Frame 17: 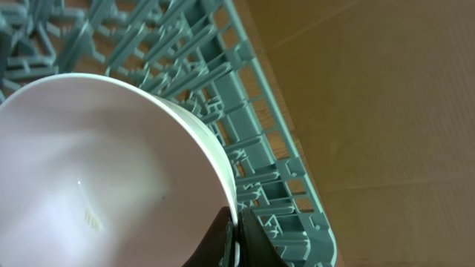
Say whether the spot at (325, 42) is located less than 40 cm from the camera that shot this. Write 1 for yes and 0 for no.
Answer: 0
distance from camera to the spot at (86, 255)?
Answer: The camera is 13 cm from the spot at (86, 255).
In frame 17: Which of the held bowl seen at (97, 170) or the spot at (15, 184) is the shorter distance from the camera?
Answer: The spot at (15, 184) is in front.
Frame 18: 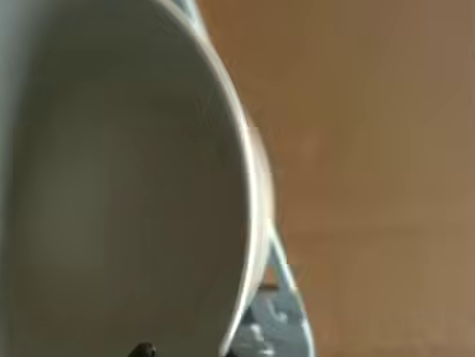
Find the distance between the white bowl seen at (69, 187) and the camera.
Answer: Somewhere near 16 cm.
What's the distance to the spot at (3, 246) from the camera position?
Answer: Around 16 cm.
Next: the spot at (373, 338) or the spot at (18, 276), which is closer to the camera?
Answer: The spot at (18, 276) is closer.
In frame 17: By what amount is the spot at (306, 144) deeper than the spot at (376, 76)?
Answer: Something like 12 cm.
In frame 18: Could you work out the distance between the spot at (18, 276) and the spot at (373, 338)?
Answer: approx 54 cm
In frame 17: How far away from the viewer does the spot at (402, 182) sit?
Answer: About 48 cm.
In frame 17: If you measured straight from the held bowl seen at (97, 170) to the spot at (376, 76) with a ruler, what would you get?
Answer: Straight line: 50 cm.
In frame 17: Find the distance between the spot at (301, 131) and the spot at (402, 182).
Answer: It comes to 23 cm.
